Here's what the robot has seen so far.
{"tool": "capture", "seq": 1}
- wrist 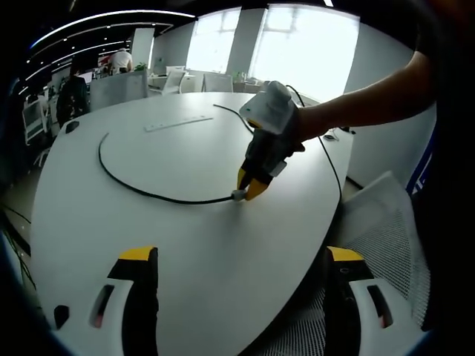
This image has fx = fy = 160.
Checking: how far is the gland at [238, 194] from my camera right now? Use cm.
28 cm

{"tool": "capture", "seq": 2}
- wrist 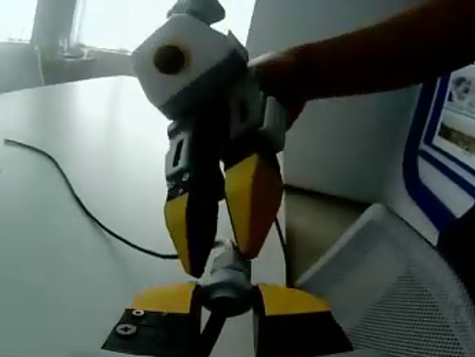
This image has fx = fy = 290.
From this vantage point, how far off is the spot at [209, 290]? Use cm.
11 cm

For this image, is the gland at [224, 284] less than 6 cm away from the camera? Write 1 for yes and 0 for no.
0

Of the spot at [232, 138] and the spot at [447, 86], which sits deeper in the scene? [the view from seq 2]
the spot at [447, 86]

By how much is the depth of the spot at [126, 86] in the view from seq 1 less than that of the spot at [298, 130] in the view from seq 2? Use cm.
165 cm

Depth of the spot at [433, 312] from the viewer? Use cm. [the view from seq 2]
21 cm

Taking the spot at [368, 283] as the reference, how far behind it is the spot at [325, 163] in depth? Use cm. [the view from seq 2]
212 cm

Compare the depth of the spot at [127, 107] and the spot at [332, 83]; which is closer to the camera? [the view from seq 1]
the spot at [127, 107]

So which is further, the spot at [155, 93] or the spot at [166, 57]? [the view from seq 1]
the spot at [166, 57]

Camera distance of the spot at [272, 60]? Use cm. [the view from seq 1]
222 cm

